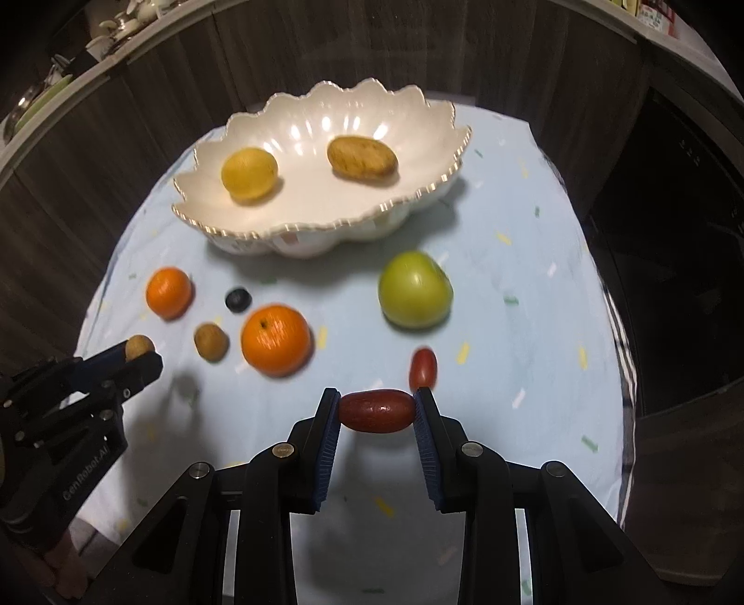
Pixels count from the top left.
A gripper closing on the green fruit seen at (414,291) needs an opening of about 45 millimeters.
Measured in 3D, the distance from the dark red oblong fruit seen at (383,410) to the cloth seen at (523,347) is 127 millimeters.
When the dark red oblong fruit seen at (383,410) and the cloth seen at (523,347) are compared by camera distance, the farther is the cloth.
